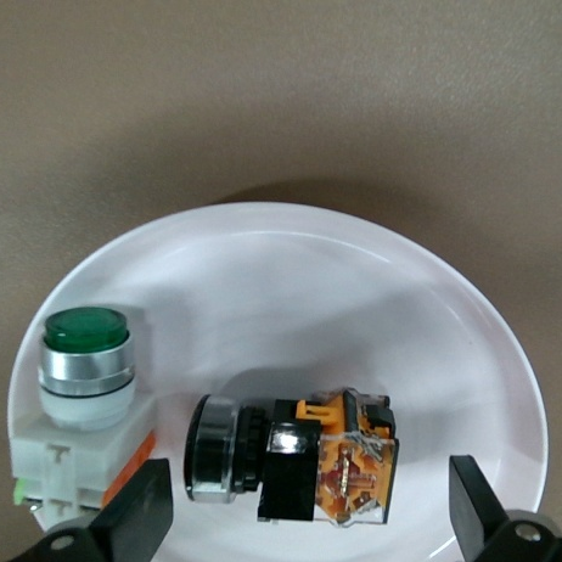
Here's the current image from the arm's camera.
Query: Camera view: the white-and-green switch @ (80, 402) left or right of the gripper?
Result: I'm going with left.
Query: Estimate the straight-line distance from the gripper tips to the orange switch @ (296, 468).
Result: My estimate: 1.2 centimetres.
